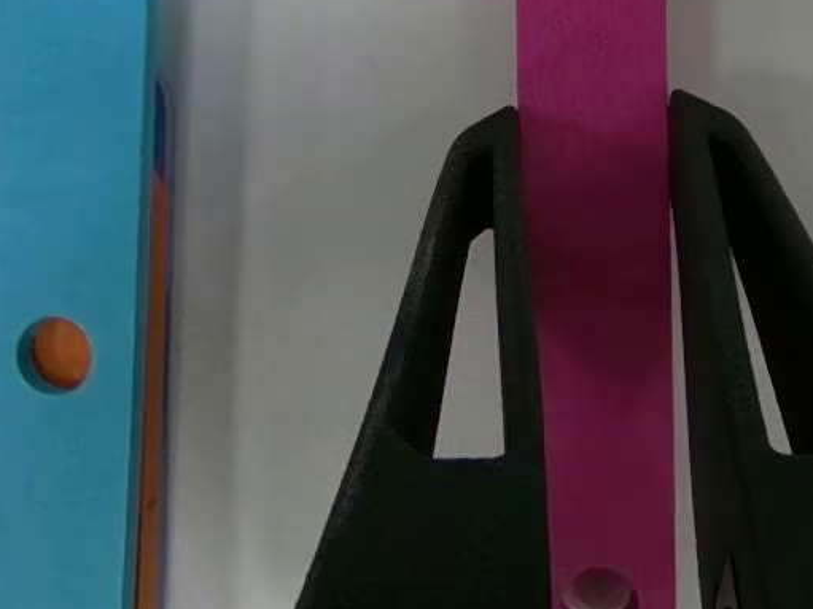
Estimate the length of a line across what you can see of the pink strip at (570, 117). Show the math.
Real size ~ 1.7 cm
Opposite edges: (519, 119), (667, 116)
Apparent size = sqrt((667 - 519)**2 + (119 - 116)**2) = 148 px
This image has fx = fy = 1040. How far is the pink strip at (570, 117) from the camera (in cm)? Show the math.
Distance = focal length * real size / apparent size = 1040 * 1.7 / 148 = 11.9 cm
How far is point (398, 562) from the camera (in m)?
0.078
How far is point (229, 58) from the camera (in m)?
0.134
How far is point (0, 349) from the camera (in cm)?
12.4
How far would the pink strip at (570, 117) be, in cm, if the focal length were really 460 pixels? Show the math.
Distance = focal length * real size / apparent size = 460 * 1.7 / 148 = 5.3 cm
